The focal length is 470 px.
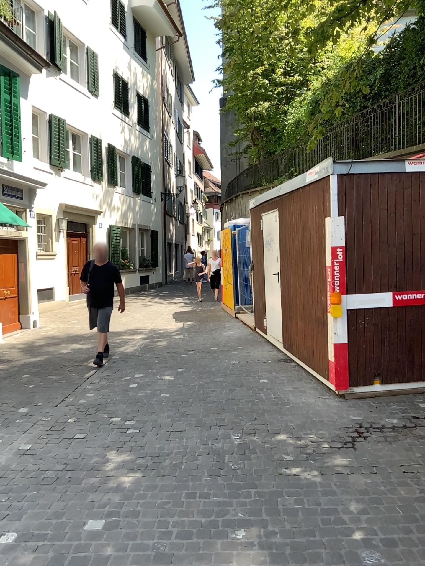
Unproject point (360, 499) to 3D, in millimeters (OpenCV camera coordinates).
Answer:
(917, 1360, 2939)

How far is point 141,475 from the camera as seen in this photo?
3383 millimetres

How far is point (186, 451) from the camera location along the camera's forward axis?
148 inches

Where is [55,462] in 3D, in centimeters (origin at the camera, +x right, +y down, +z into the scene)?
(-122, 140, 366)

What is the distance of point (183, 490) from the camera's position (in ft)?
10.3

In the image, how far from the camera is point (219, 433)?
4.11 m

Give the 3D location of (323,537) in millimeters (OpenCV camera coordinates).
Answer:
(602, 1405, 2590)

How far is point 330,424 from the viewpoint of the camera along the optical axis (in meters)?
4.19

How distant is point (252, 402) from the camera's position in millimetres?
4867

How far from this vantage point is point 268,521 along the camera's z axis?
9.04 feet

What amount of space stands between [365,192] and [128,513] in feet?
12.1

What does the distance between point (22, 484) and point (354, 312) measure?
339cm

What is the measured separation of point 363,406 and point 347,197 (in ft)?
6.94

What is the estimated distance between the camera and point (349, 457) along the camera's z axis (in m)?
3.52

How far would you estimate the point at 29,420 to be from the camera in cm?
457
